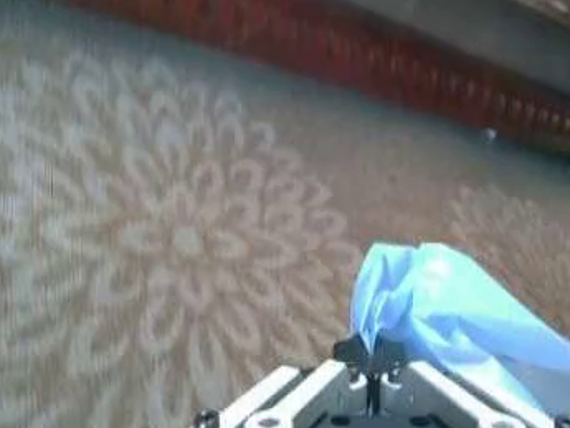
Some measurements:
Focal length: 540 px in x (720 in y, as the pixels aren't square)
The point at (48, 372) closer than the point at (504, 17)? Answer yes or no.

Yes.

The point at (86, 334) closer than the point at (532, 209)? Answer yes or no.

Yes.

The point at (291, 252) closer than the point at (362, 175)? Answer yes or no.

Yes.

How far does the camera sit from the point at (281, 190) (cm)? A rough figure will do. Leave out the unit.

66

